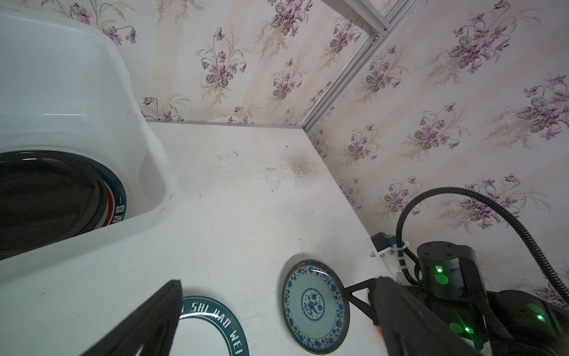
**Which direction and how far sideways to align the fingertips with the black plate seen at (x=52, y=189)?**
12 in left.

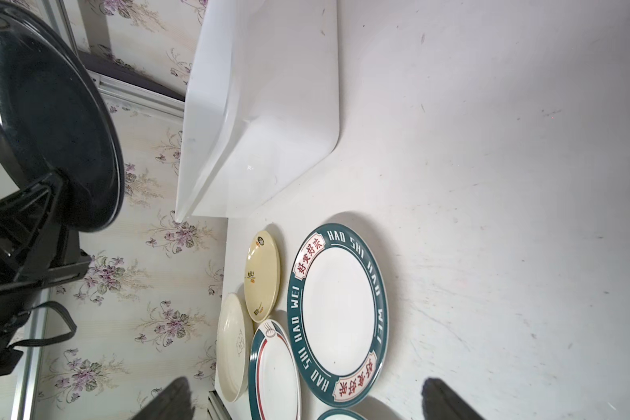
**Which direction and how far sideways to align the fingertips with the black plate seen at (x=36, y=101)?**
9 in left.

